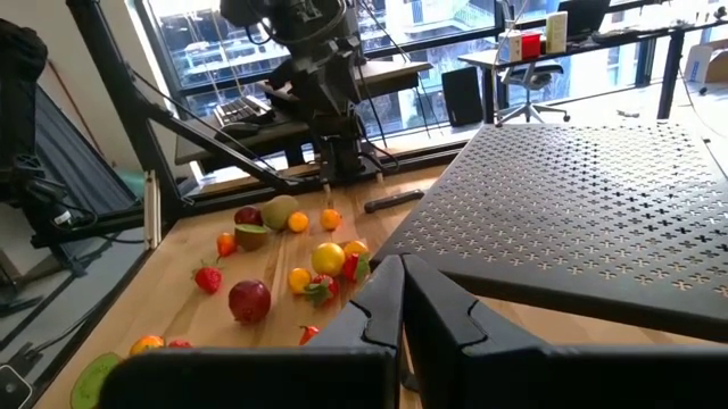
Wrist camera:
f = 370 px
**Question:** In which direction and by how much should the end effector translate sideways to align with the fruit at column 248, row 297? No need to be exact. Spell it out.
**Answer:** fifteen centimetres left

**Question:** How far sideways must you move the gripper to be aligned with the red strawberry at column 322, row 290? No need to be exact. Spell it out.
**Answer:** seven centimetres left

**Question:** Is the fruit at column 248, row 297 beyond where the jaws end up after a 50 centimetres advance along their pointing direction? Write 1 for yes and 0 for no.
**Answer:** 0

